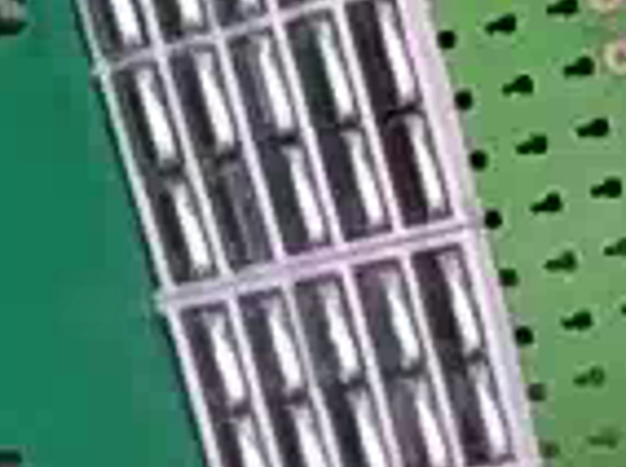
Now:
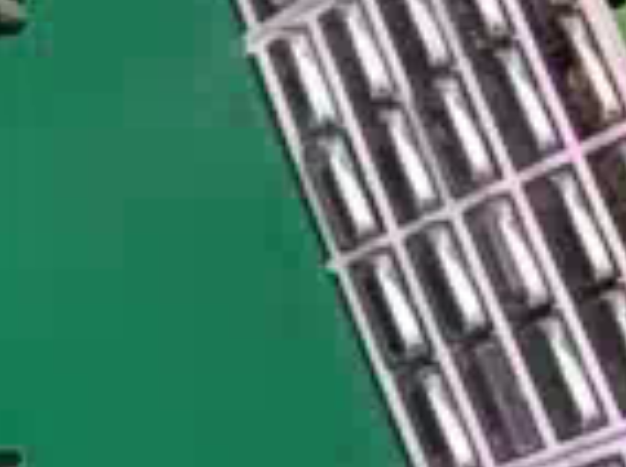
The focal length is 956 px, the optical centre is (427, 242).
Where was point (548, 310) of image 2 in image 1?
[293, 139]
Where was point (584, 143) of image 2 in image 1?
out of view
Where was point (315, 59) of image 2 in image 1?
out of view
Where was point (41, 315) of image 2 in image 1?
out of view
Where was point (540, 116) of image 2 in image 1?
out of view
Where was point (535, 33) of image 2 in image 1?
out of view
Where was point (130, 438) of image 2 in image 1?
out of view
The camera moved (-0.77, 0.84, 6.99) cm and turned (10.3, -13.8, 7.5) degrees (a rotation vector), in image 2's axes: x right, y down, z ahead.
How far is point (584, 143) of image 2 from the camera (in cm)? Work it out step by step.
Same point in image 1: out of view, so can't triangulate
Estimated depth ≈ 56.9 cm
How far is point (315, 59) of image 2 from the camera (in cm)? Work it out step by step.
Same point in image 1: out of view, so can't triangulate
Estimated depth ≈ 62.9 cm
